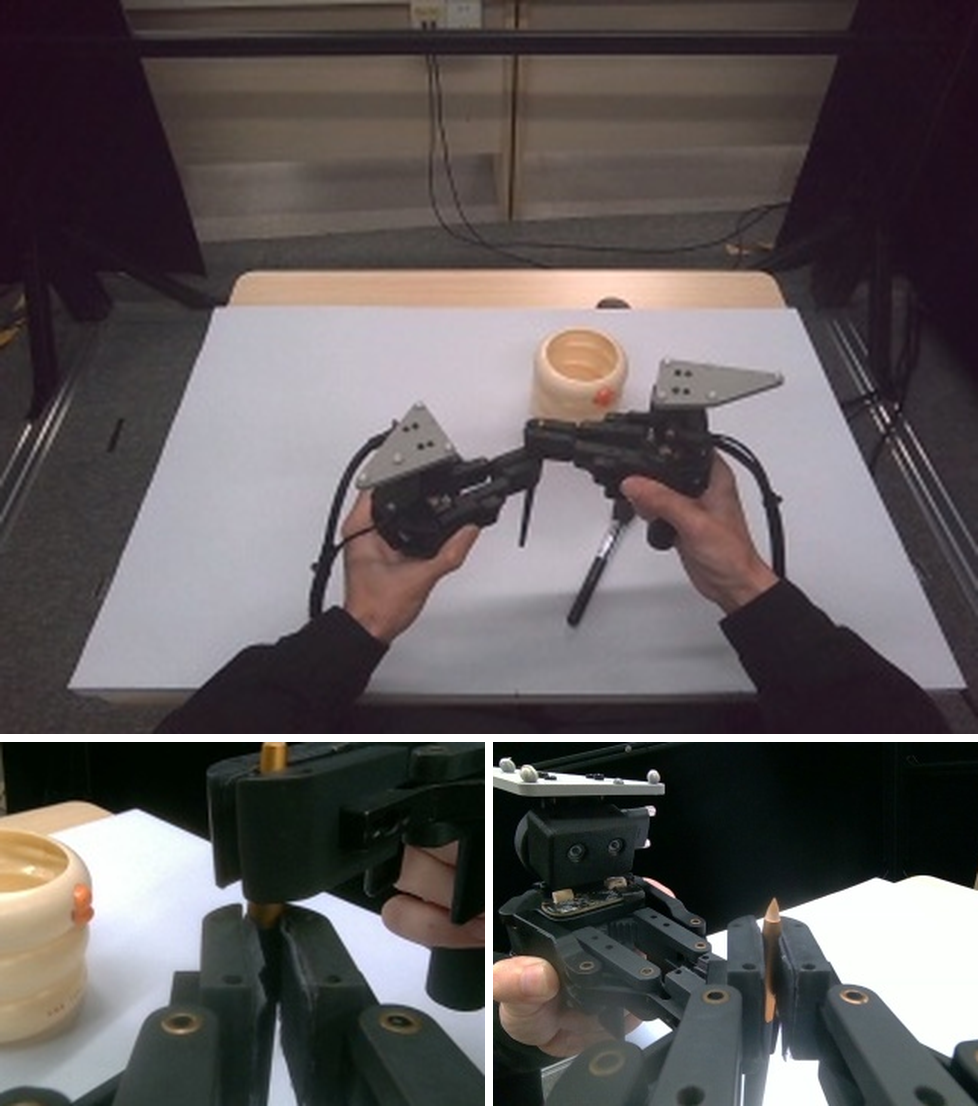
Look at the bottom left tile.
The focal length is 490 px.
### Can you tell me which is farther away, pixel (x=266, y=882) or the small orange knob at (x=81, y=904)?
small orange knob at (x=81, y=904)

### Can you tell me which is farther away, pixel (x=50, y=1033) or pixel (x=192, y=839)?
pixel (x=192, y=839)

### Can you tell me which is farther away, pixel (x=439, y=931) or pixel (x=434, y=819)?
pixel (x=439, y=931)

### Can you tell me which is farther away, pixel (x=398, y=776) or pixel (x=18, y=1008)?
pixel (x=18, y=1008)

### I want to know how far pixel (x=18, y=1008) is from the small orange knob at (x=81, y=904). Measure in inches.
2.7

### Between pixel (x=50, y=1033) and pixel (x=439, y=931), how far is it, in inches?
9.0

